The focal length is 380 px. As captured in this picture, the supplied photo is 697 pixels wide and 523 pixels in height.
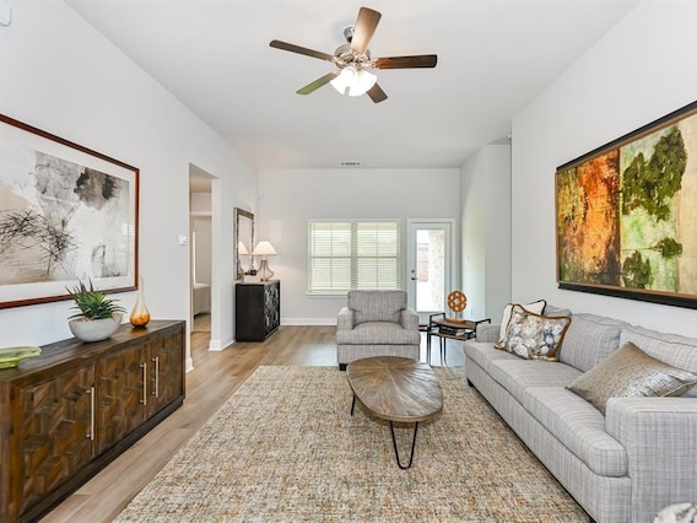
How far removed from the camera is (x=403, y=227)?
7341mm

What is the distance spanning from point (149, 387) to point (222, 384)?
118cm

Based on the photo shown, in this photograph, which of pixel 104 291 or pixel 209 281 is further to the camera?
pixel 209 281

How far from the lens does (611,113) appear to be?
2.80 meters

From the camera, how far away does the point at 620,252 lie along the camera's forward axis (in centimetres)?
267

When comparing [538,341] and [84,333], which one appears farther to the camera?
[538,341]

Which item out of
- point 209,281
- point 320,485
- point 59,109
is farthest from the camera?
point 209,281

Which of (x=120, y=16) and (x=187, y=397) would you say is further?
(x=187, y=397)

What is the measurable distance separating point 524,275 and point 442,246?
3.05 m

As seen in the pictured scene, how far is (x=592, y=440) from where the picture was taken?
171cm

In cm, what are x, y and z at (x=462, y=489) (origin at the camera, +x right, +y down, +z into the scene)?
(63, 126, 208)

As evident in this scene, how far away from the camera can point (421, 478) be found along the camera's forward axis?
219 centimetres

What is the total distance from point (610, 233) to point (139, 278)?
12.1 feet

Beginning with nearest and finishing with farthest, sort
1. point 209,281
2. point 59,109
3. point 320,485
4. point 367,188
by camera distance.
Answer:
point 320,485
point 59,109
point 367,188
point 209,281

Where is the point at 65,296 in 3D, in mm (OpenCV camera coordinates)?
(-1847, 228, 2541)

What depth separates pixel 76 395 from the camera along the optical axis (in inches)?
82.9

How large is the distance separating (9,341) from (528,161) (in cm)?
465

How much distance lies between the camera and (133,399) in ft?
8.64

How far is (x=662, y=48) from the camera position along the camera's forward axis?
7.58 ft

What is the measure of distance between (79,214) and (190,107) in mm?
2162

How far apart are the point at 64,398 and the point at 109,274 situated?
4.01ft

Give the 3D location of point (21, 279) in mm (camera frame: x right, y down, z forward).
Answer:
(-1871, 102, 2233)

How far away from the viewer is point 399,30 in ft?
9.11
